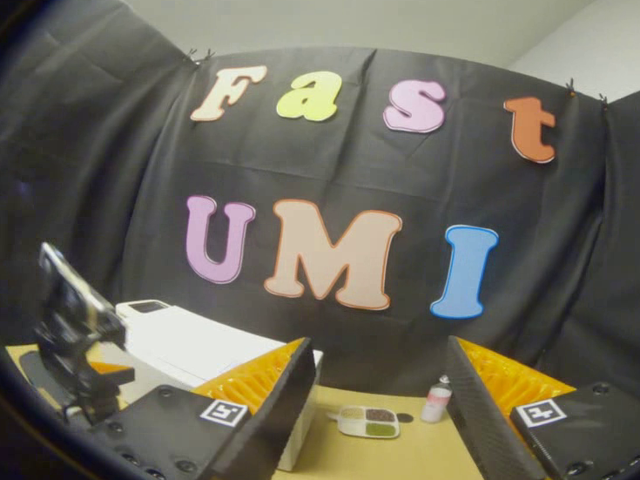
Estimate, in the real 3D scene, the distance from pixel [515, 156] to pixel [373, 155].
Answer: about 0.443 m
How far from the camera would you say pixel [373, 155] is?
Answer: about 0.768 m
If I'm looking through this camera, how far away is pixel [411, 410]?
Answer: about 0.656 m
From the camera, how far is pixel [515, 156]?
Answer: about 0.652 m
